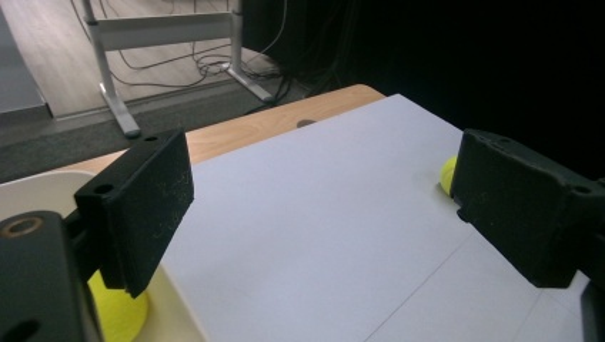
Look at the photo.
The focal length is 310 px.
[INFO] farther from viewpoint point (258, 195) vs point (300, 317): Point (258, 195).
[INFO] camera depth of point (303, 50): 1891 mm.
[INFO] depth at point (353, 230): 382 mm.
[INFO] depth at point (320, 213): 394 mm.
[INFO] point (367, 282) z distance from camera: 331 mm.
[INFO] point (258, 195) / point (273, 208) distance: 28 mm.
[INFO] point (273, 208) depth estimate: 387 mm.
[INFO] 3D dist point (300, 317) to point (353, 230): 129 mm.
